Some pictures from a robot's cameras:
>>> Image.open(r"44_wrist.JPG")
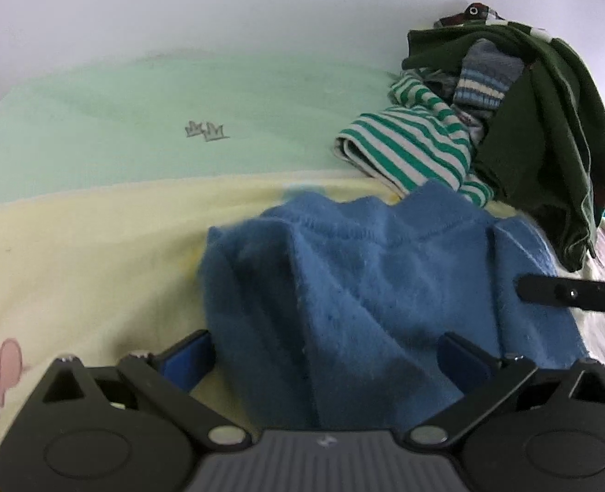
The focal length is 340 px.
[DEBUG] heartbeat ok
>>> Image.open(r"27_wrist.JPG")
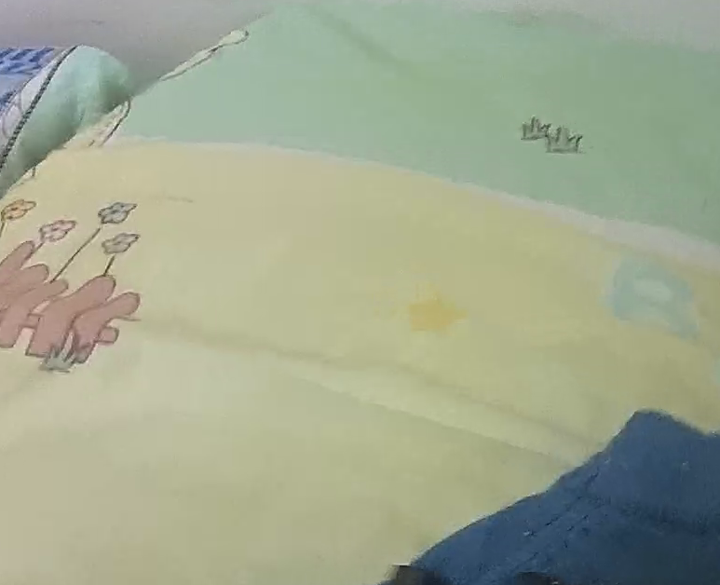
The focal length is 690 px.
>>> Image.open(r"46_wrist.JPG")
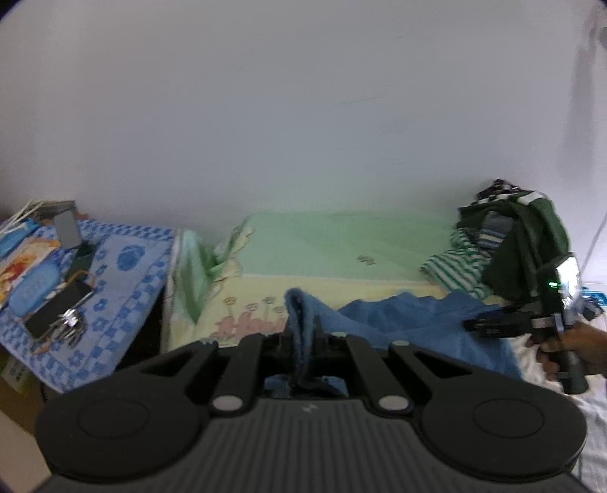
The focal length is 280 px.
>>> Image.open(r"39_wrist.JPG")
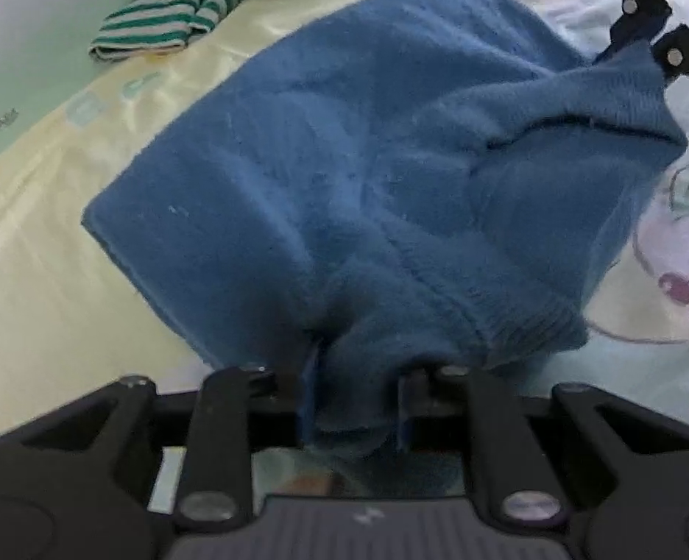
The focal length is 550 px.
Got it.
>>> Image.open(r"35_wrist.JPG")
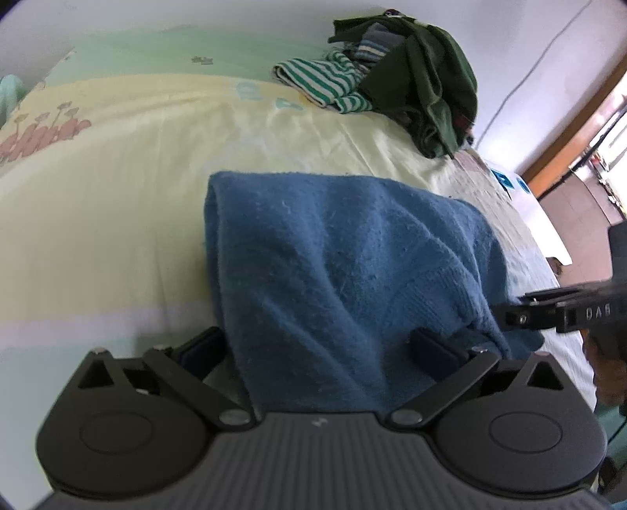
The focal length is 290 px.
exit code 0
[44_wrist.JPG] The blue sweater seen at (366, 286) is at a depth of 18.1 cm.
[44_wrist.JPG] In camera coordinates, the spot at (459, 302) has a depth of 19.0 cm.
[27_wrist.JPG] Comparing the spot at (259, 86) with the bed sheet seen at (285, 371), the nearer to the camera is the bed sheet seen at (285, 371).
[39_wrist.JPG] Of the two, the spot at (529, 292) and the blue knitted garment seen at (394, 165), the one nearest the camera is the spot at (529, 292).
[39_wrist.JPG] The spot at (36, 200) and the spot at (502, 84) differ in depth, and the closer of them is the spot at (502, 84).
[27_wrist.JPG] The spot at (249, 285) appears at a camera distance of 26.2 cm.
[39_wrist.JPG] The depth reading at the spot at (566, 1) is 34.9 cm.
